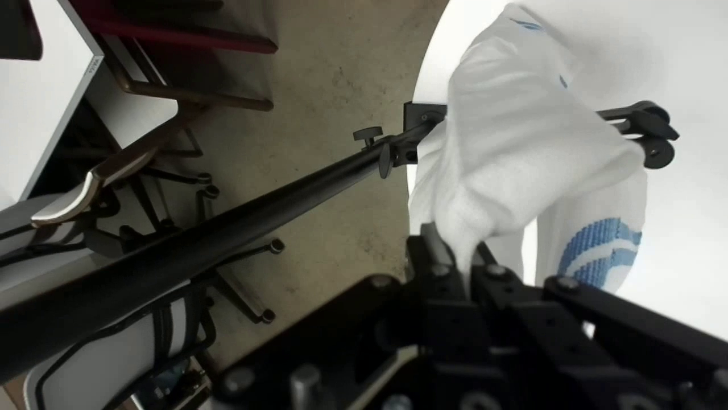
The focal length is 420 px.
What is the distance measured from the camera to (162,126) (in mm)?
1229

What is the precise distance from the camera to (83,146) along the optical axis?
4.861 ft

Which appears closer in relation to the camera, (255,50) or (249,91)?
(255,50)

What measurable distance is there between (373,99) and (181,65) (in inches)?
35.10

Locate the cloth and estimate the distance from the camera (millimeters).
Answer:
(505, 136), 171 millimeters

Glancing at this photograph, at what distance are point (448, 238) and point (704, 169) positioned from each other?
557 mm

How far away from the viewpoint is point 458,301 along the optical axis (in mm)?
108

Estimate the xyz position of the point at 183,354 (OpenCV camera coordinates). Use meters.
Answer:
(-0.676, 0.555, 1.565)

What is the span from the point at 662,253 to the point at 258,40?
135.6 cm

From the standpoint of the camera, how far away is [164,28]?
1171 mm

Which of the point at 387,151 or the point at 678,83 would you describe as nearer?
the point at 387,151

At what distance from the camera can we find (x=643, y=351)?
0.338ft

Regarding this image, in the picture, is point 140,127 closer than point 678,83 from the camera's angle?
No

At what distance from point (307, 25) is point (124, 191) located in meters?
1.32

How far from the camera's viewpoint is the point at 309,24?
1.46 metres

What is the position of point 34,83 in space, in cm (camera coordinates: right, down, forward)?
(-85.2, -31.9, 108.3)

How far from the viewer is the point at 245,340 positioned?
7.259 ft

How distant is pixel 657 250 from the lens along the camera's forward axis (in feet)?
1.94
